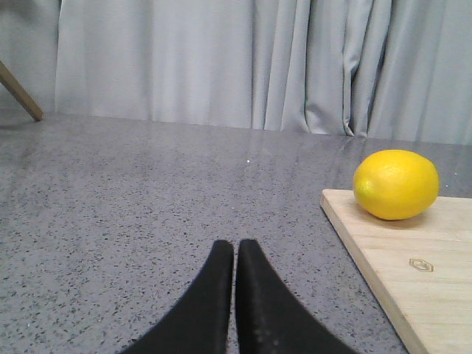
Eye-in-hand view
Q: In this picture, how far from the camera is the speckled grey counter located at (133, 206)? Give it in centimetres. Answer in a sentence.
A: Seen from the camera, the speckled grey counter located at (133, 206) lies at a depth of 36.6 cm.
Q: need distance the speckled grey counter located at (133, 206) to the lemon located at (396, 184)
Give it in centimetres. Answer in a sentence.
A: A string stretched from the speckled grey counter located at (133, 206) to the lemon located at (396, 184) would measure 24.7 cm.
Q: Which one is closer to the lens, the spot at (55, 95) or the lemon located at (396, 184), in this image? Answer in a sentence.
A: For the spot at (55, 95) versus the lemon located at (396, 184), closer to the camera is the lemon located at (396, 184).
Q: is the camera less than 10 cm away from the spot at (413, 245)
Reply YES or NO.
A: NO.
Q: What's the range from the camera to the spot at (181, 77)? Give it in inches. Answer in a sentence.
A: From the viewpoint of this photo, the spot at (181, 77) is 27.3 in away.
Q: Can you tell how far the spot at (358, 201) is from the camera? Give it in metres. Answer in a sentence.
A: The spot at (358, 201) lies at roughly 0.340 m from the camera.
